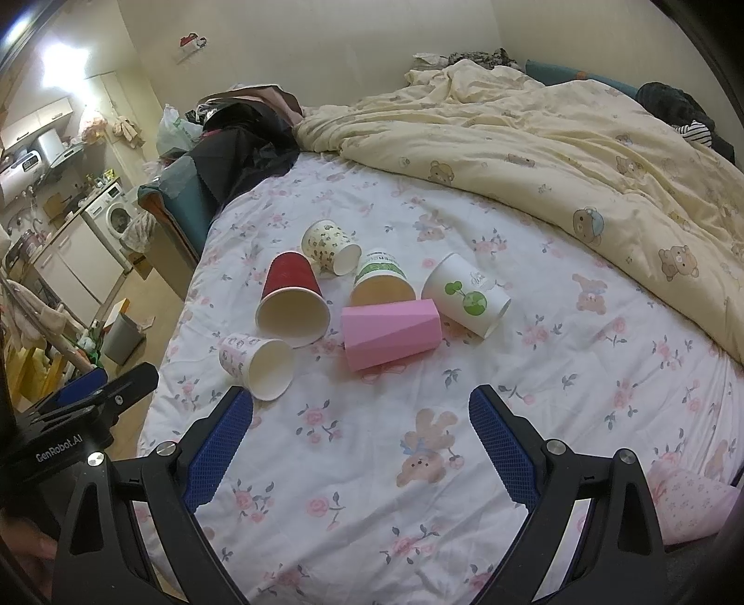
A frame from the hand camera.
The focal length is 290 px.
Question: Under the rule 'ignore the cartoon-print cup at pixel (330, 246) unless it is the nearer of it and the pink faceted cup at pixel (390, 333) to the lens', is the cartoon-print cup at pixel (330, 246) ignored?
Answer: yes

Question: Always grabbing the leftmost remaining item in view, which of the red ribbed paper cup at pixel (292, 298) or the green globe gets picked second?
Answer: the green globe

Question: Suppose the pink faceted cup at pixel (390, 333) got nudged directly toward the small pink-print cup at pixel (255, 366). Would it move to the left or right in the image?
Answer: left

